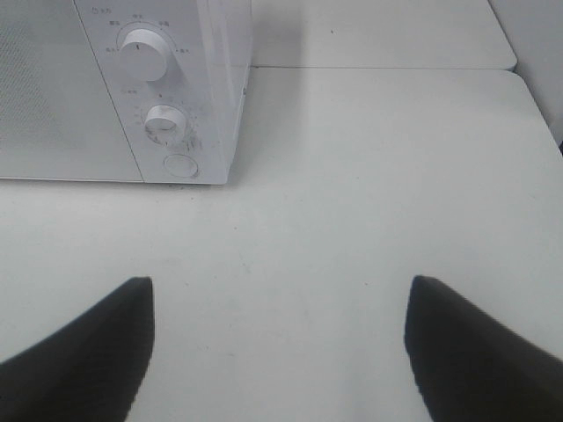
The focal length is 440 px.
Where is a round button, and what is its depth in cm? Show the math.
Pixel: (145, 54)
Edge pixels: (136, 78), (154, 31)
Apparent size = sqrt((154 - 136)^2 + (78 - 31)^2) = 50 px
Real size ≈ 4.0 cm
Depth = focal length * real size / apparent size = 440 * 4.0 / 50 = 35.2 cm
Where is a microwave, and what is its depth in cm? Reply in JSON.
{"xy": [121, 90], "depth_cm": 38.7}
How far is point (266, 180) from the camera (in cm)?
50.6
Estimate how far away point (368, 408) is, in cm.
35.2
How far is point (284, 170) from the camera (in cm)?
51.5
